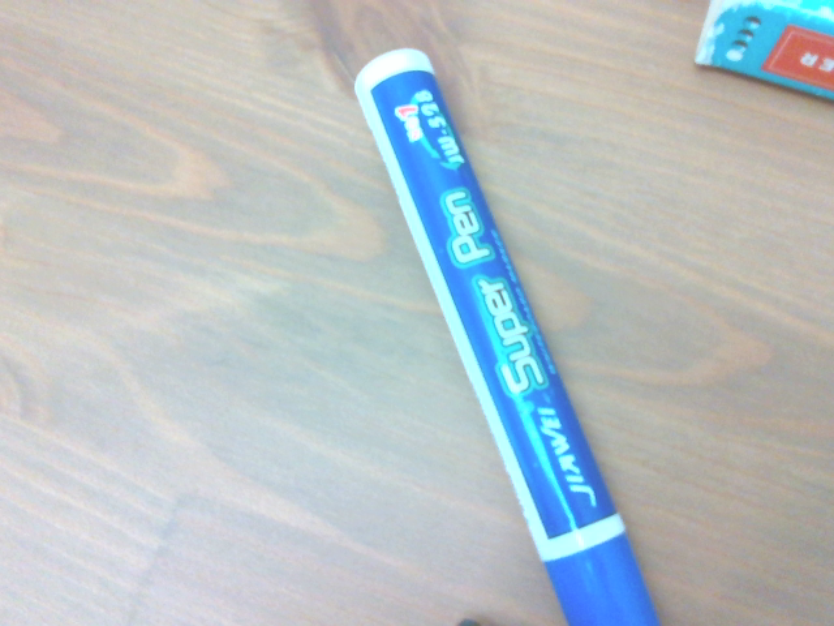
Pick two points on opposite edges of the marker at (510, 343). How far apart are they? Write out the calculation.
True size: about 1.6 cm
Edge pixels: (465, 362), (539, 331)
Apparent size = sqrt((539 - 465)^2 + (362 - 331)^2) = 80 px
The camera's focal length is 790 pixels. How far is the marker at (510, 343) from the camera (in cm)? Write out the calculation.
Depth = focal length * true size / apparent size = 790 * 1.6 / 80 = 15.8 cm
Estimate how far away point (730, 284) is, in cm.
17.0
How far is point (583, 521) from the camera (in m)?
0.15
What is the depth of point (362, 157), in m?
0.18
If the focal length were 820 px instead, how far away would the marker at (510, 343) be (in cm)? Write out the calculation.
Depth = focal length * true size / apparent size = 820 * 1.6 / 80 = 16.4 cm
